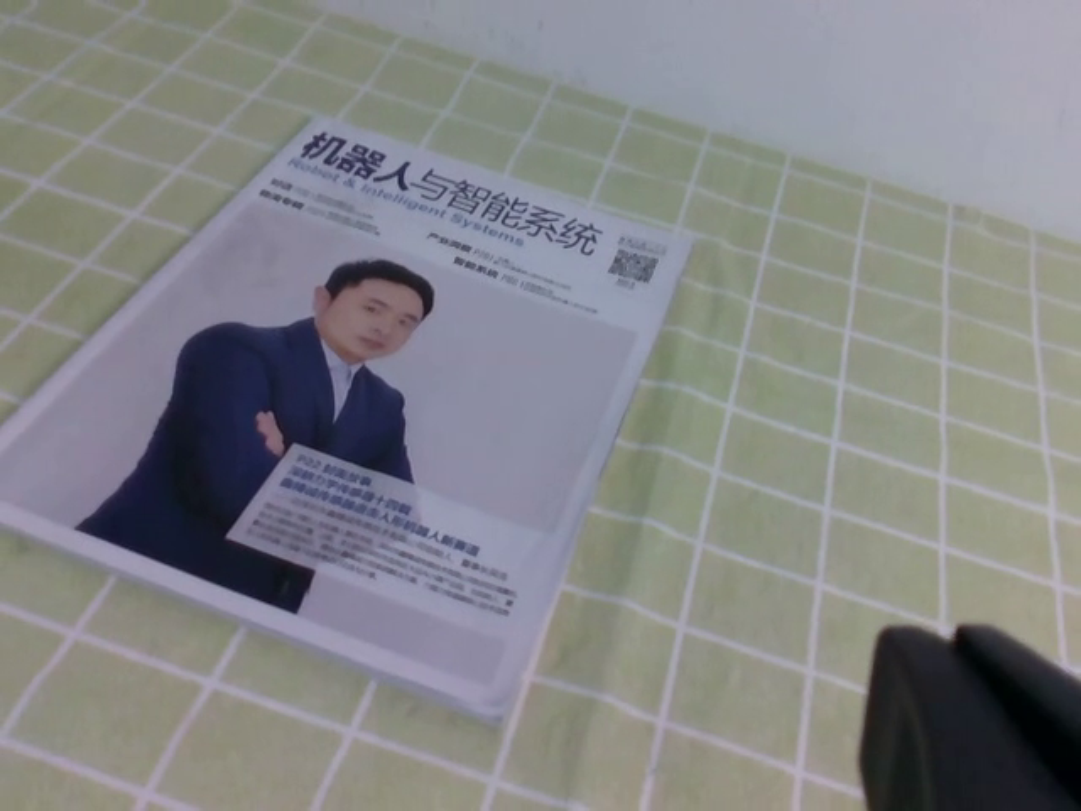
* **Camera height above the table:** 0.313 metres
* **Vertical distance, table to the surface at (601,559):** 0.000 metres
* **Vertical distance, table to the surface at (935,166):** 0.017 metres
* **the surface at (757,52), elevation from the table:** 0.050 metres
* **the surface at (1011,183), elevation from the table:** 0.021 metres
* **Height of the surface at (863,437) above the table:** 0.000 metres
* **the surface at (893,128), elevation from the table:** 0.031 metres
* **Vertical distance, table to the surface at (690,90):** 0.017 metres
